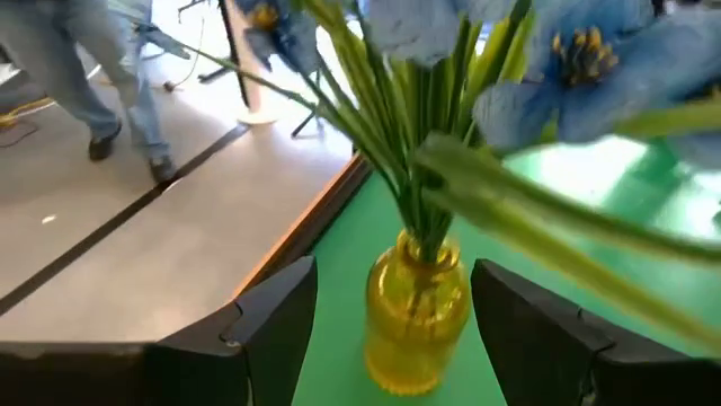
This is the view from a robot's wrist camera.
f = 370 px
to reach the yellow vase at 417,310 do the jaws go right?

Yes

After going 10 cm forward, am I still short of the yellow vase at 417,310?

No

